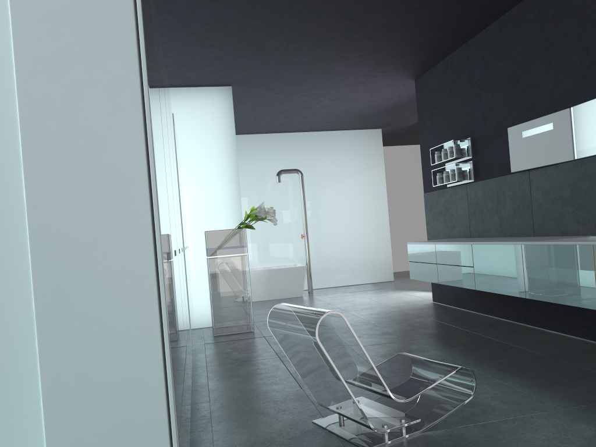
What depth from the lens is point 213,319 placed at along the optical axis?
7.30 meters

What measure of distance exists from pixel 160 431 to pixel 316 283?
10738 millimetres

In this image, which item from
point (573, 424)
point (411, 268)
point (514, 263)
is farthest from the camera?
point (411, 268)

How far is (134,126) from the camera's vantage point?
5.46 ft

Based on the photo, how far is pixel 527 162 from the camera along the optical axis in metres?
5.88

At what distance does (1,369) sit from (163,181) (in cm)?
97

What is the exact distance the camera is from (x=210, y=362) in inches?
225

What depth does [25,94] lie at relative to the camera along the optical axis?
1.60 meters

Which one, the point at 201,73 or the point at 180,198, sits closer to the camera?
the point at 180,198

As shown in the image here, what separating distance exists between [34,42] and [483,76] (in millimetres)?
6298

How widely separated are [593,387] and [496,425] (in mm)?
1099

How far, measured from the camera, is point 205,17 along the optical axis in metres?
5.66

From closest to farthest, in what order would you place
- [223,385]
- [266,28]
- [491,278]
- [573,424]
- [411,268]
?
[573,424] → [223,385] → [491,278] → [266,28] → [411,268]

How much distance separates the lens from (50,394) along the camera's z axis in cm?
160

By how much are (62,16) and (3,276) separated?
84 centimetres

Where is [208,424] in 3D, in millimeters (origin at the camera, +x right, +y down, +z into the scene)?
(-655, 1391, 3781)

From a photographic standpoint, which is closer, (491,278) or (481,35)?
(491,278)

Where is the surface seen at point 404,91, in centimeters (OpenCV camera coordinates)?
(195, -262, 945)

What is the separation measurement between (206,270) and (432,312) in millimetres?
3508

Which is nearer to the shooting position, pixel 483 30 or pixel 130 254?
pixel 130 254

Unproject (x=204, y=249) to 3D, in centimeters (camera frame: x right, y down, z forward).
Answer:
(-146, 24, 807)

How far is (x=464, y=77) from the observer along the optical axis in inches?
285

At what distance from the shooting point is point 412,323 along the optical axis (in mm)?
7006
